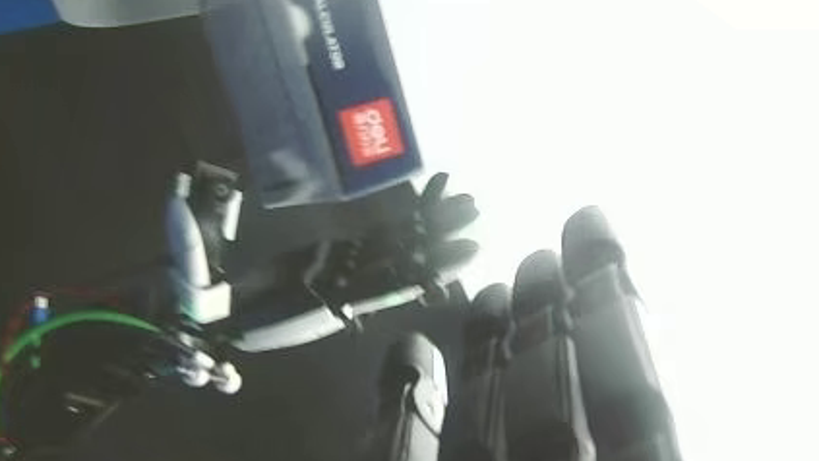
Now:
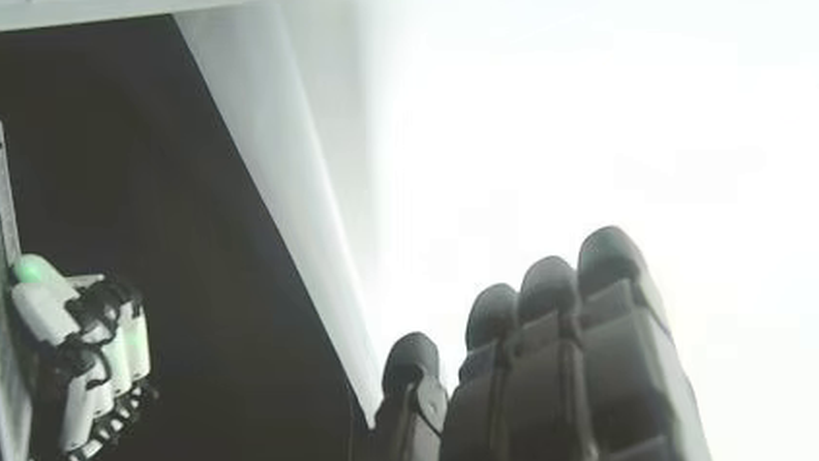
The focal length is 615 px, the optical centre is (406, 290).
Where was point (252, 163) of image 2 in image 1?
hidden
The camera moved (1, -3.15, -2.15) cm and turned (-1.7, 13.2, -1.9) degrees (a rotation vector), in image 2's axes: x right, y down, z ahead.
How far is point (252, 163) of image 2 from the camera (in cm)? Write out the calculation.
Match in image 1: hidden, so can't triangulate
Depth ≈ 47.9 cm
